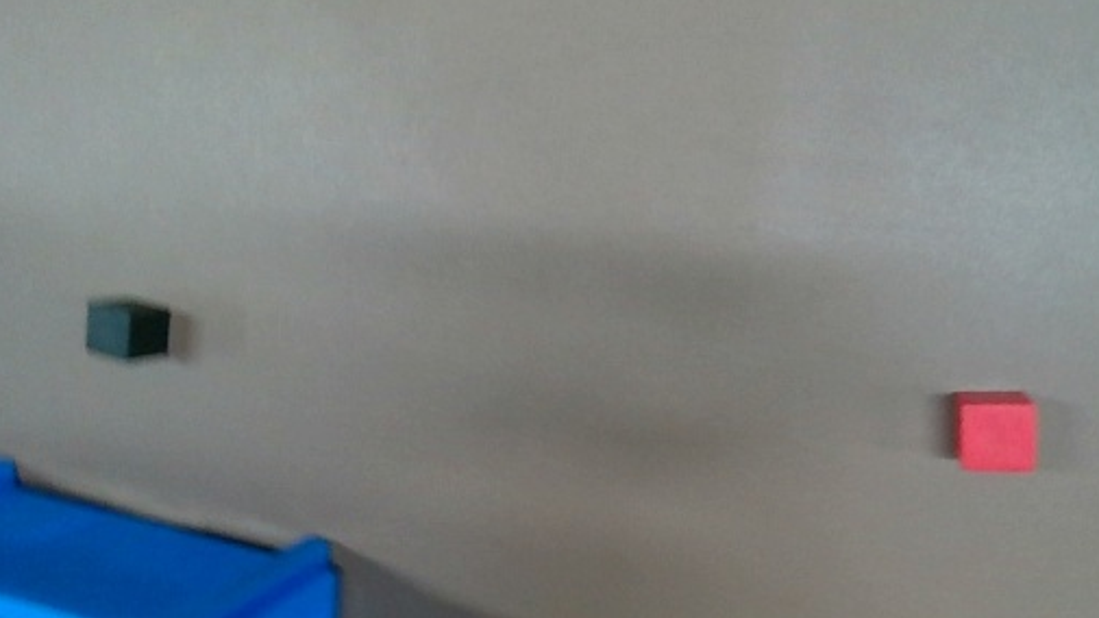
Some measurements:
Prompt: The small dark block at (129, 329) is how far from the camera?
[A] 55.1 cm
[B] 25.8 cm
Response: [A]

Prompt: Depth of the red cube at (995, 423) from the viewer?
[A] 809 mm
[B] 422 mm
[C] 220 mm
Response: [B]

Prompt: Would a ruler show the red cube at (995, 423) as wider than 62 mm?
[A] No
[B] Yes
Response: [A]

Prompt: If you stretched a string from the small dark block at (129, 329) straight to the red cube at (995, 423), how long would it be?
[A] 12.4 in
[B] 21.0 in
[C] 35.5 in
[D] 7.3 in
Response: [B]

